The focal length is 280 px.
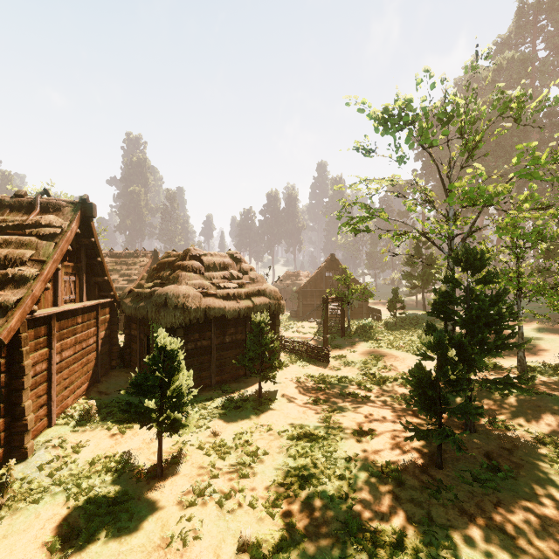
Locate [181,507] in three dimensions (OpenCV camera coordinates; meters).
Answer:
(-2.19, 5.08, 6.23)

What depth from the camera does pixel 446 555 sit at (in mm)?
5078

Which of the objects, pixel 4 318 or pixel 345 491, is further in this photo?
pixel 4 318

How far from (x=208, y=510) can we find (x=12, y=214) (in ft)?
37.8

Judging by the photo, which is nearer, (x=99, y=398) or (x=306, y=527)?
(x=306, y=527)

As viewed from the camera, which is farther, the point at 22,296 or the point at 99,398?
the point at 99,398

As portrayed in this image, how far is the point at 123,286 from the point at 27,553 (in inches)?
927

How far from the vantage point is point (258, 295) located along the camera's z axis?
1461 centimetres

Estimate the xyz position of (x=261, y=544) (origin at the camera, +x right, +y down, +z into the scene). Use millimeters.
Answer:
(-340, 5031, 5305)

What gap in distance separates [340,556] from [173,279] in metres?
11.0

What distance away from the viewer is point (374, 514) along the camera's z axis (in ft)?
19.7

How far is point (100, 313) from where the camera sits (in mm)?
13062

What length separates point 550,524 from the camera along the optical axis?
5730mm

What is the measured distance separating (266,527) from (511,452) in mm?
7470

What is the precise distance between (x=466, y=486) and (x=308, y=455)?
3.93 meters

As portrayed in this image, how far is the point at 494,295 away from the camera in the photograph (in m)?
9.37

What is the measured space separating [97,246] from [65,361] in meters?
4.98

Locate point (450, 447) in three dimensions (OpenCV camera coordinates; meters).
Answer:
(5.15, 5.07, 8.43)

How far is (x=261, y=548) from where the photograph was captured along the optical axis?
5270mm

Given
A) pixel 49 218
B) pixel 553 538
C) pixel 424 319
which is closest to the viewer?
pixel 553 538

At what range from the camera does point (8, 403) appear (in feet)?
23.7

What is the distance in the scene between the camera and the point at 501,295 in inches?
358

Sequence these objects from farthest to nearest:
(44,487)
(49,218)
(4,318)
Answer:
(49,218) → (4,318) → (44,487)
